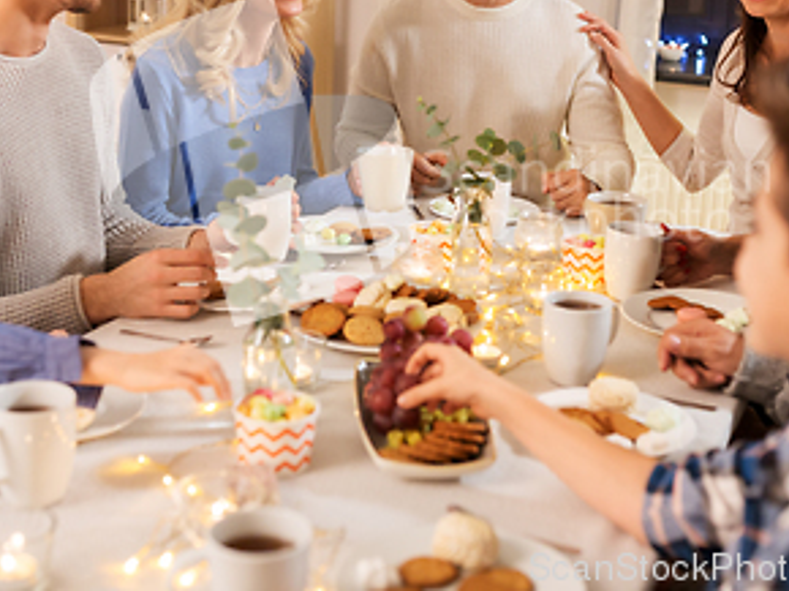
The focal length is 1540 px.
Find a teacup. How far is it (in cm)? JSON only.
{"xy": [25, 442], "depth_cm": 130.2}
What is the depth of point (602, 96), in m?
2.732
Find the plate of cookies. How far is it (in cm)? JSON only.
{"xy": [376, 309], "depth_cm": 169.9}
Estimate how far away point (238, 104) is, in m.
2.476
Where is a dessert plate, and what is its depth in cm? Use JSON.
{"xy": [670, 317], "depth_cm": 180.9}
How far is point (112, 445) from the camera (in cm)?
143.9
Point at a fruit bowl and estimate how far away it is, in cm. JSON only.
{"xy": [401, 467], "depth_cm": 138.2}
